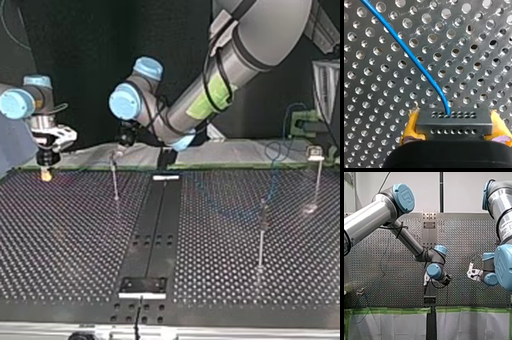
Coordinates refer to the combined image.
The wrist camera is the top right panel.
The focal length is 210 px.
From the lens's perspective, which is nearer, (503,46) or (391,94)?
(503,46)

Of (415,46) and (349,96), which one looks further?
(349,96)

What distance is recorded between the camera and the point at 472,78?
0.763 ft

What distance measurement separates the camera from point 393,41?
226 mm

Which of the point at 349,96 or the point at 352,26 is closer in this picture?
the point at 352,26

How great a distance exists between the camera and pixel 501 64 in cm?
22.2

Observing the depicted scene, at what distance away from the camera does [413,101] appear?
256 mm

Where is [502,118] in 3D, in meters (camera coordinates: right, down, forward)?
(0.092, 0.043, 0.251)

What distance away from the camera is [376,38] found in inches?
8.94

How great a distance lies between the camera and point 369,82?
0.824 feet

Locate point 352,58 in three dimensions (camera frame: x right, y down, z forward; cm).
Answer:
(-8.1, -2.8, 24.1)

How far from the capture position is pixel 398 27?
0.219 meters

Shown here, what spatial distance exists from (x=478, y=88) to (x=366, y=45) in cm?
13.0

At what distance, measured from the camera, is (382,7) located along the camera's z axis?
0.213 meters

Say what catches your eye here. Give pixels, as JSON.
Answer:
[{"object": "blue cable", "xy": [407, 51]}, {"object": "connector", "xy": [454, 121]}]

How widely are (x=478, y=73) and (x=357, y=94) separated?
144 mm

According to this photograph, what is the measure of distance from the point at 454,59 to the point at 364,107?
12.6cm

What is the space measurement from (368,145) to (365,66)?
0.386 ft
